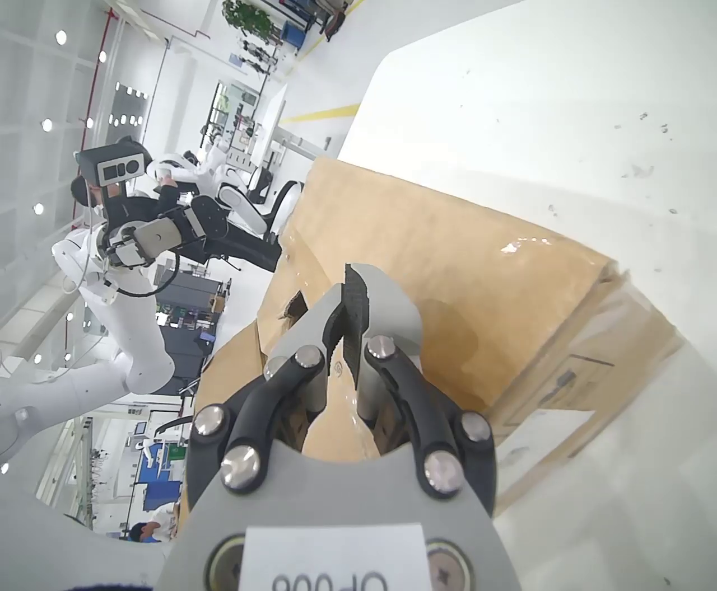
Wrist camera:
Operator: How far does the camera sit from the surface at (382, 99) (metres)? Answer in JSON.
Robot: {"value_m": 0.569}
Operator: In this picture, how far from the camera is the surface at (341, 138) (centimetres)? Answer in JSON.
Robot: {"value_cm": 235.0}
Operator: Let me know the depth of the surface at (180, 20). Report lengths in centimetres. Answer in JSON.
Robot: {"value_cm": 544.3}
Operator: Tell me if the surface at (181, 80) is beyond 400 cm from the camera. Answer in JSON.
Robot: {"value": true}
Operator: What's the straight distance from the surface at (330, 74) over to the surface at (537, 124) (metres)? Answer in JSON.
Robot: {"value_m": 3.804}
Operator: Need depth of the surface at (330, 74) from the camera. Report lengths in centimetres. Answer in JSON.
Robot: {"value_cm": 317.5}
